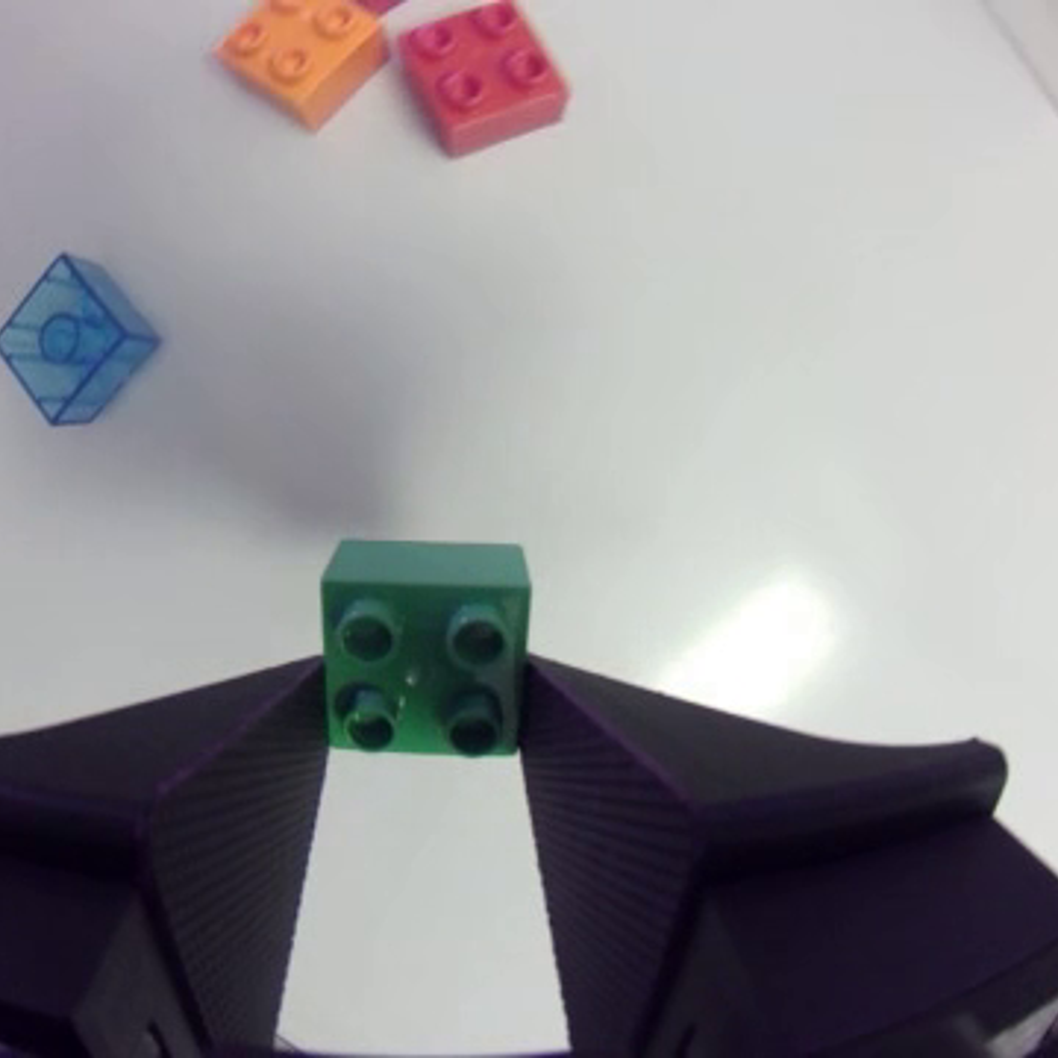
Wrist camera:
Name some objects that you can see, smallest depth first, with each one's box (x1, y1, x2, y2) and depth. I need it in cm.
- red toy brick: [400, 3, 570, 156], 13.1 cm
- orange toy brick: [217, 0, 388, 129], 13.2 cm

